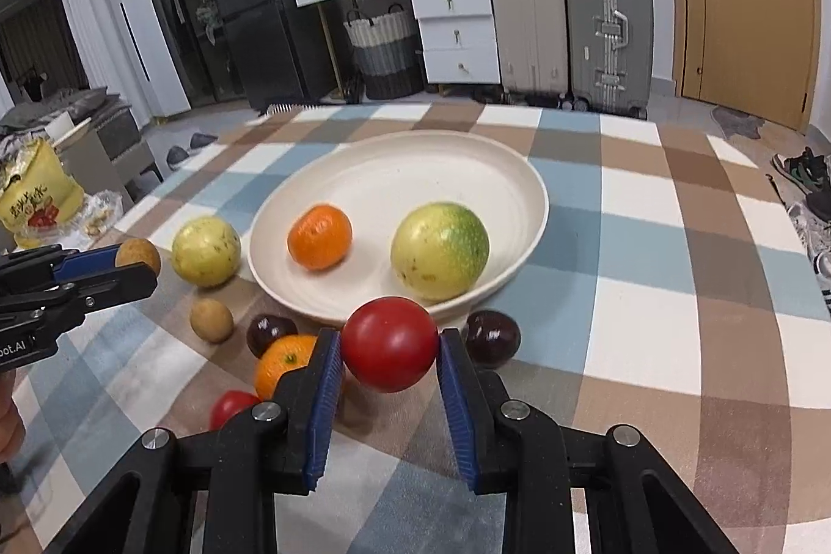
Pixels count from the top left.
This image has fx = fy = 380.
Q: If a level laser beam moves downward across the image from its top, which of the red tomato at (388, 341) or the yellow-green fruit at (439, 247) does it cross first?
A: the yellow-green fruit
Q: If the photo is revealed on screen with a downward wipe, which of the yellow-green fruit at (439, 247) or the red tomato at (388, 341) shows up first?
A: the yellow-green fruit
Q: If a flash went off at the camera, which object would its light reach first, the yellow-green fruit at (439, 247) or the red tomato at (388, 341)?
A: the red tomato
